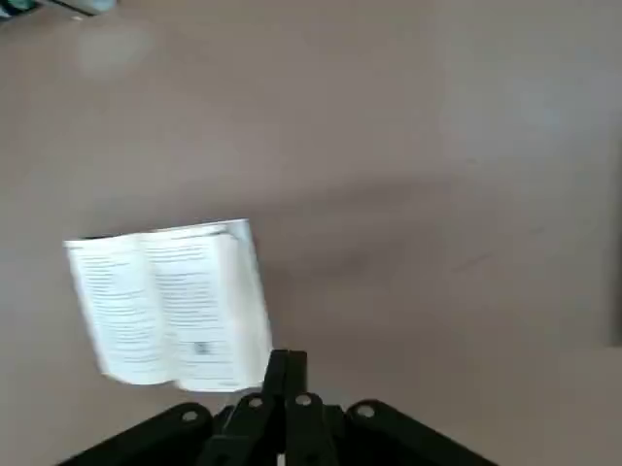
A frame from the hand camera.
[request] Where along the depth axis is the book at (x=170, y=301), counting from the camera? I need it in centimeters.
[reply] about 53.7cm
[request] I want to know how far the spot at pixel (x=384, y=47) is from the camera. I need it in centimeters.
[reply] about 40.4cm
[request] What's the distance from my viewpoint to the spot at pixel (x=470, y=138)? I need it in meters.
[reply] about 0.394m
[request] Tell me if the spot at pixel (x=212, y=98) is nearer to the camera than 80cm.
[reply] yes
